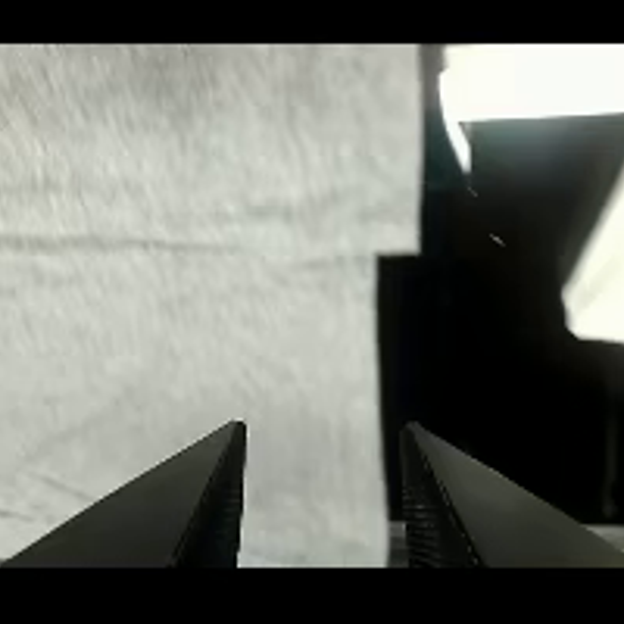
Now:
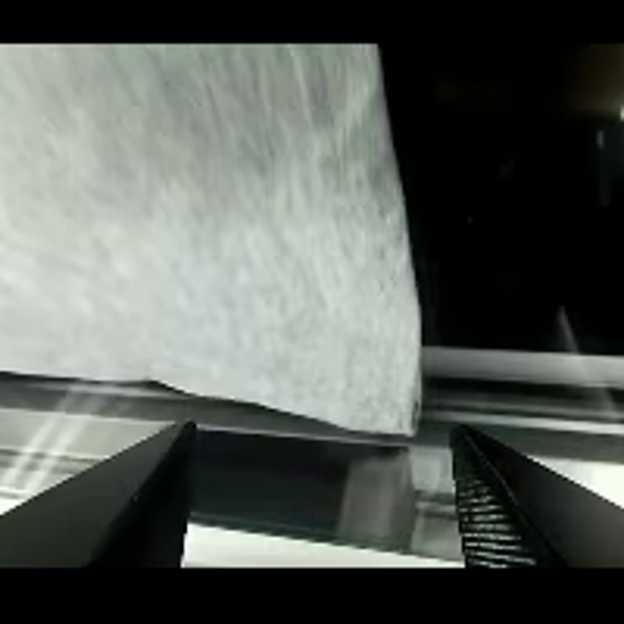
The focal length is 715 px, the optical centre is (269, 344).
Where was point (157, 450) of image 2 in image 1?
on the gripper
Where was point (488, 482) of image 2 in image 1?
on the gripper
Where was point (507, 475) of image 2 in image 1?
on the gripper
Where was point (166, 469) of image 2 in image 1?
on the gripper
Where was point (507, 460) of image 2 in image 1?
on the gripper
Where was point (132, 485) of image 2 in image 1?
on the gripper
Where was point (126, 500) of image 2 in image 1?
on the gripper
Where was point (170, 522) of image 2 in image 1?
on the gripper
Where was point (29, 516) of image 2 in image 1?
on the gripper
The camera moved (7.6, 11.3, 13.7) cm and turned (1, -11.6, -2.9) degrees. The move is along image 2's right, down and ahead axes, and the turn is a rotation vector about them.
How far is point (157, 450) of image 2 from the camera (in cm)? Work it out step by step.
Match in image 1: it moves with the camera, so can't triangulate
Depth by eye ≈ 15.1 cm
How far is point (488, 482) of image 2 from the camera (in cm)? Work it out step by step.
Match in image 1: it moves with the camera, so can't triangulate
Depth by eye ≈ 14.8 cm
